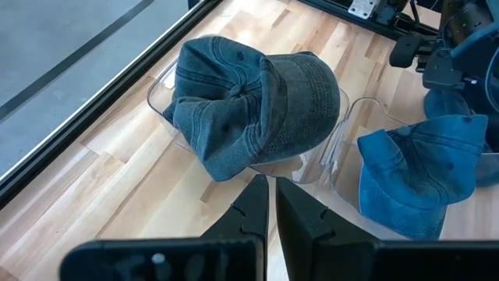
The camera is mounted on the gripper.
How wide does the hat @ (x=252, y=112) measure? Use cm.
12.2 centimeters
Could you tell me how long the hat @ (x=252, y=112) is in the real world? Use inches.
7.9 inches
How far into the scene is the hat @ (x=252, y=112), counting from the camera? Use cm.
27.8 centimeters
